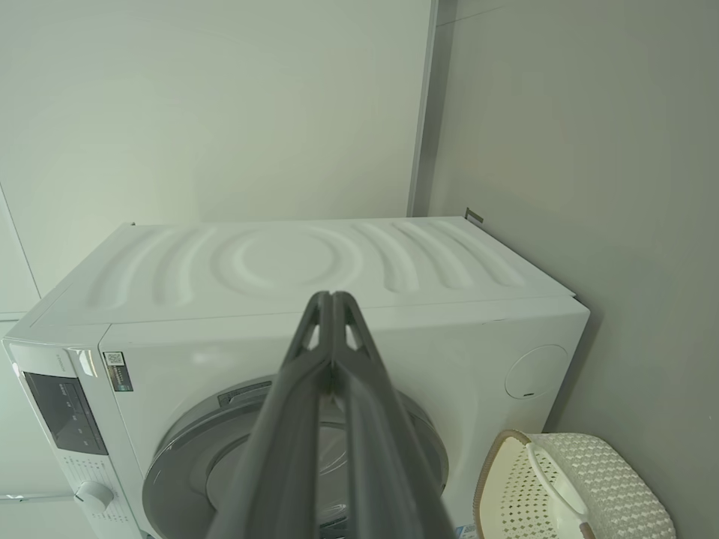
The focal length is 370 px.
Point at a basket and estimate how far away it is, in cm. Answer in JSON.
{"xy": [588, 465], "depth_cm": 50.8}
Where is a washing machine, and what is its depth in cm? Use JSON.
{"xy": [289, 263], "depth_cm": 68.0}
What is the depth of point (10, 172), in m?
0.93
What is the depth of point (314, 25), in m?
0.90
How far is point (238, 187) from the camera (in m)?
1.05
